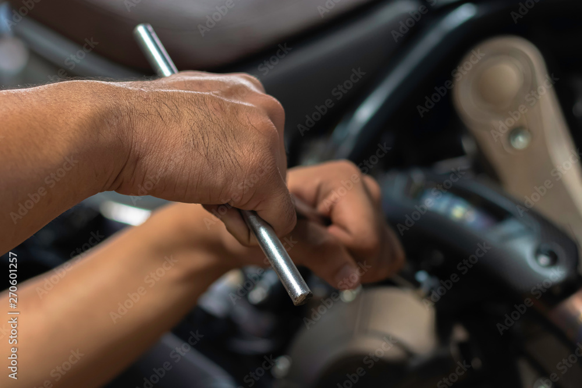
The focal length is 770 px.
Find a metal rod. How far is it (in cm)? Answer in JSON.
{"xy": [249, 216], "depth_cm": 51.5}
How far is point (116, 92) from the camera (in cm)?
49.0
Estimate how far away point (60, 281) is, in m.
0.68
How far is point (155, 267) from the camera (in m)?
0.67
